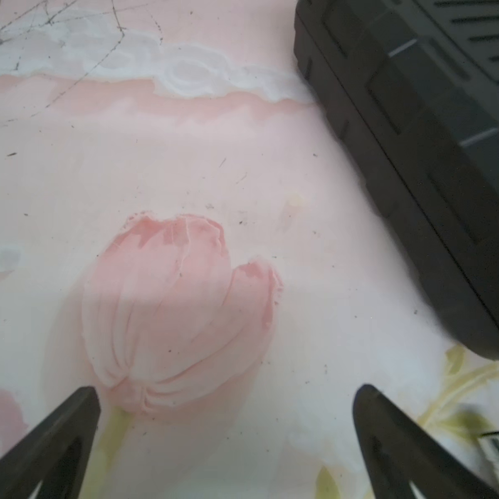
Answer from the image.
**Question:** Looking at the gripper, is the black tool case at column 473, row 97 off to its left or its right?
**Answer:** right

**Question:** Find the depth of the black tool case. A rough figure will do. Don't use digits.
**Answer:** one hundred thirty-three millimetres

